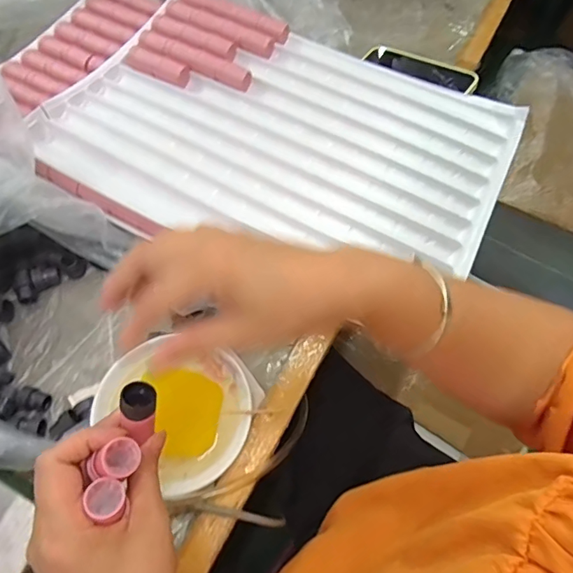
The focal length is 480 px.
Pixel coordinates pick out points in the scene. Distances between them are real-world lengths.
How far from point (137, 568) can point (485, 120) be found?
1.744ft

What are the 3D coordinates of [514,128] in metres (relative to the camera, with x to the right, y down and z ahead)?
(0.248, -0.172, 0.518)

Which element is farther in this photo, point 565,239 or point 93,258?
point 565,239

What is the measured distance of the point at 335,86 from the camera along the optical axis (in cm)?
54.4

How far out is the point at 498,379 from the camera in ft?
1.04

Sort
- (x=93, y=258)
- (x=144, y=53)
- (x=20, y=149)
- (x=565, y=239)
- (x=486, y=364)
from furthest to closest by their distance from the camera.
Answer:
(x=565, y=239) → (x=144, y=53) → (x=93, y=258) → (x=20, y=149) → (x=486, y=364)

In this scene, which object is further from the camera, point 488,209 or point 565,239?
point 565,239

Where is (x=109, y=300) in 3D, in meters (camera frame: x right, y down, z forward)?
(-0.104, 0.008, 0.279)

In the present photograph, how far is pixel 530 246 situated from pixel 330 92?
0.58m

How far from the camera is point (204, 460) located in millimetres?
403

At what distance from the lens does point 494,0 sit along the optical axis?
0.67m

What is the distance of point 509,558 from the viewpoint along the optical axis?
0.22m

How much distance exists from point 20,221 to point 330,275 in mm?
252

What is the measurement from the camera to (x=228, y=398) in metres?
0.43

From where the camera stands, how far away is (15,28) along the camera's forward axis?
62.7 cm

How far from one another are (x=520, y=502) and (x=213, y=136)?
42.1cm

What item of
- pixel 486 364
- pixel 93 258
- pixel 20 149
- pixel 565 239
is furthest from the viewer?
pixel 565 239

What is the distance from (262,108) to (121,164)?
16.7 centimetres

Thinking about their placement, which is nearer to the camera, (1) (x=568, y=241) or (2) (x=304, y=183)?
(2) (x=304, y=183)

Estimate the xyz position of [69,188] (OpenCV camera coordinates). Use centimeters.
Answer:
(-20.8, -9.5, 45.8)

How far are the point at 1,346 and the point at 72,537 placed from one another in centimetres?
26.6

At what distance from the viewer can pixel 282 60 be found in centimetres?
55.9

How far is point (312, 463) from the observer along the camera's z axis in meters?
0.56
